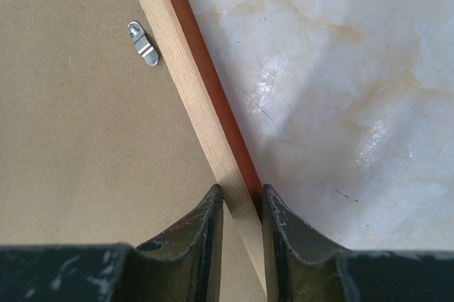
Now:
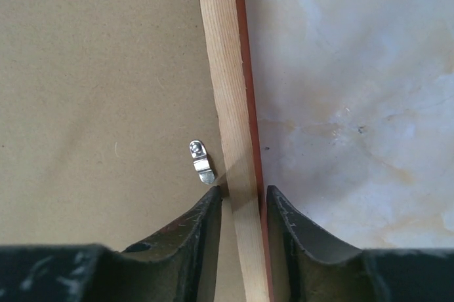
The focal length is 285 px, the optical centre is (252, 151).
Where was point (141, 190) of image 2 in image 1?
[100, 126]
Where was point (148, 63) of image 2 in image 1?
out of view
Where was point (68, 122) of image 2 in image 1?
[30, 71]
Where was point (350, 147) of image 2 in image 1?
[282, 17]
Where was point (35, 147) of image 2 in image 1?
[11, 106]
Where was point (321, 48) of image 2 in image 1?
out of view
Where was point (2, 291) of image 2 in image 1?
on the gripper
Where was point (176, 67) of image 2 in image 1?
out of view
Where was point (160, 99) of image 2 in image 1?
[96, 21]
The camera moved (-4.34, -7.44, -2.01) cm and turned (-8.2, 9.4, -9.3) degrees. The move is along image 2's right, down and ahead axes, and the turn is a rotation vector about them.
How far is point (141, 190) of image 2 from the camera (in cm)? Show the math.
In image 1: (100, 126)
Lens distortion: small
With the camera's turn undone = (100, 126) rotated by (8.2, -9.4, 9.3) degrees = (38, 47)
Shift in y = 47 − 190 = -143 px
Pixels from centre = 47 − 151 = -104 px
Depth = (focal length × move down − pixels from centre × move ahead) / shift = (285 × (-7.44) − (-104) × (-2.01)) / (-143) = (-2120.4 − 209.04) / (-143) = -2329.44 / (-143) = 16.3 cm
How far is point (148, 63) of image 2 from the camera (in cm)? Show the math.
In image 1: out of view, so can't triangulate
Estimated depth ≈ 13.5 cm
